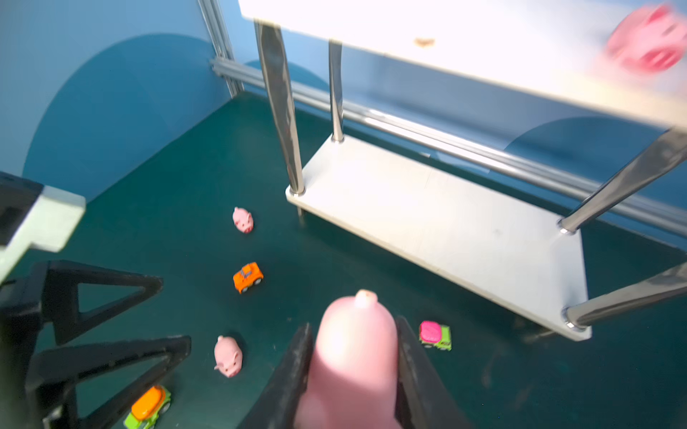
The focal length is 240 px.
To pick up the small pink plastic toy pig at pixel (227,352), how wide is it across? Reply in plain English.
Probably around 3.6 cm.
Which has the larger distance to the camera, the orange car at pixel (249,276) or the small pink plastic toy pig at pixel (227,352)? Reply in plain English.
The orange car sits farther back.
